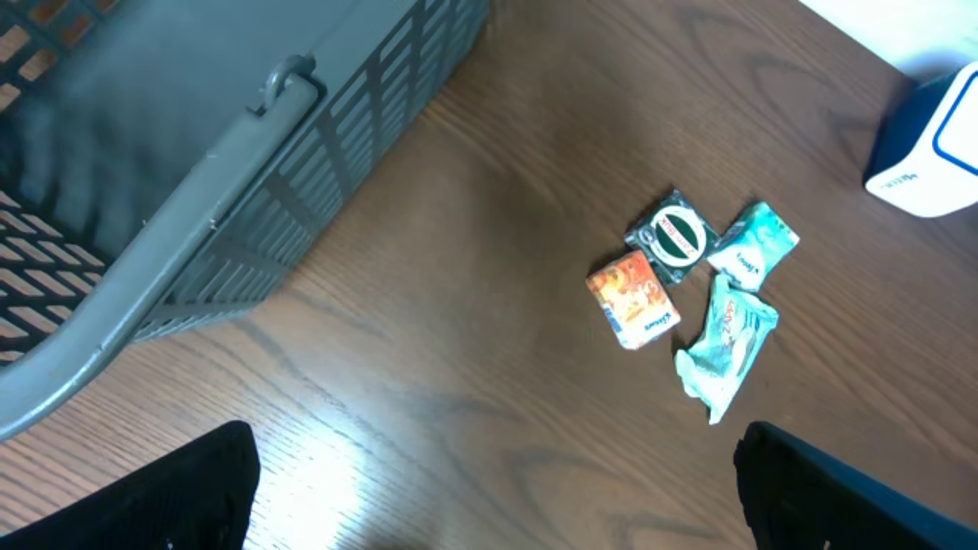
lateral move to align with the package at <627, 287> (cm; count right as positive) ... 11.7
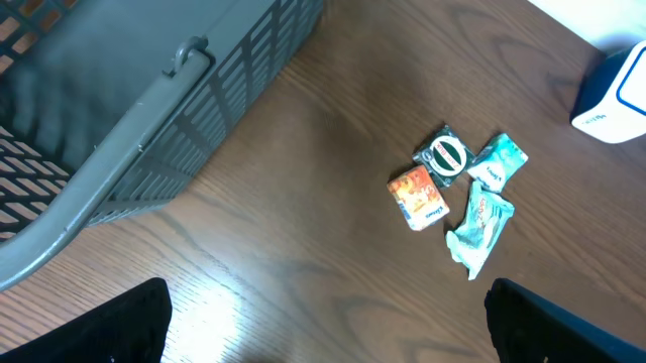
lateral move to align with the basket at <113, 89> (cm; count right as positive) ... -25.5
